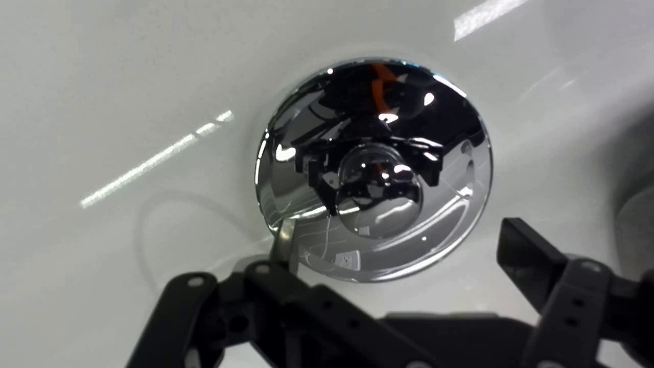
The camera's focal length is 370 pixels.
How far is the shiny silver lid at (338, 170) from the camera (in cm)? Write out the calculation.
Physical span ~ 12.8 cm
Edge pixels: (255, 170), (491, 170)
Apparent span = 491 - 255 = 236 px
Depth = focal length * physical span / apparent span = 370 * 12.8 / 236 = 20.1 cm
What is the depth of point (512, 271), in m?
0.148
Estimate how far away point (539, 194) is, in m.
0.218
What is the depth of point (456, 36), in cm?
18.8
